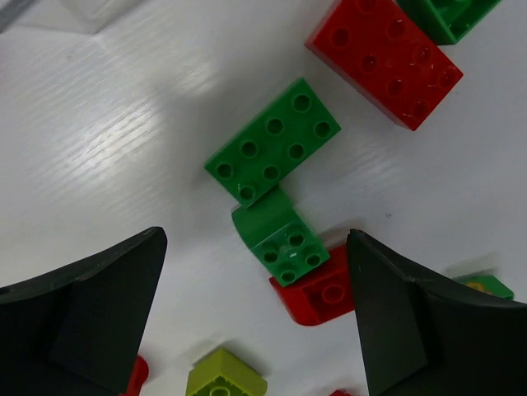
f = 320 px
If the right side of the image is trimmed away right up to the gripper, is the red long lego @ x=365, y=39 removed?
Yes.
If a gradient fades the image to black at its bottom edge, which of the green brick @ x=295, y=125 or the red long lego @ x=365, y=39 would be dimmed more?
The green brick.
If a horizontal line swept down the image from its top edge, which would it touch first, the red long lego @ x=365, y=39 or the green brick @ x=295, y=125?
The red long lego.
Which side should I shove the red long lego @ x=365, y=39 from, right or left, so it slides out of the frame across the more distant side edge?
Right.
